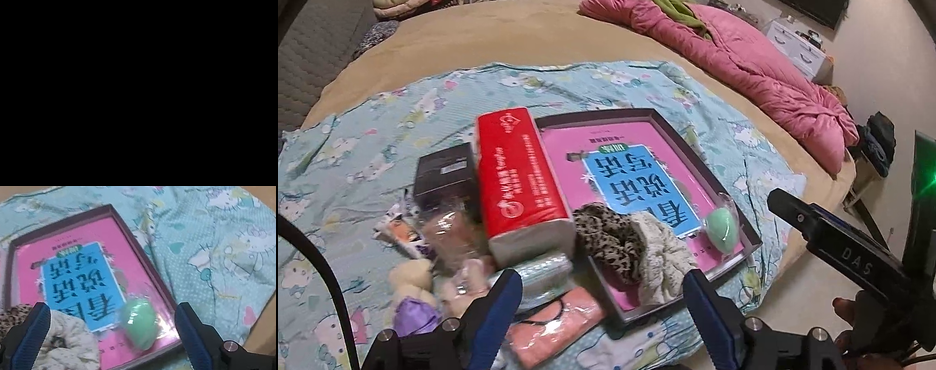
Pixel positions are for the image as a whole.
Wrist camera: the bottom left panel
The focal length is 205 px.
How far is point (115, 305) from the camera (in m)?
0.28
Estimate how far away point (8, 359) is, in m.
0.07
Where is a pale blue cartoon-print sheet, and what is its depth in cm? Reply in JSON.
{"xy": [217, 230], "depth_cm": 32.8}
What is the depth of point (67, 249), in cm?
37.7
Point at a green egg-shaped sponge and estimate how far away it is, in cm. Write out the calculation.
Position in the image: (140, 324)
Edge pixels: (124, 332), (156, 312)
Span in pixels = sqrt((156 - 124)^2 + (332 - 312)^2) = 38 px
True span: about 4.2 cm
Depth = focal length * true span / span in pixels = 205 * 4.2 / 38 = 22.7 cm
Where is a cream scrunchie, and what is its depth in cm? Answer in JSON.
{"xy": [69, 350], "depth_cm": 21.1}
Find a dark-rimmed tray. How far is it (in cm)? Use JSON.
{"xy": [113, 251], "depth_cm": 35.2}
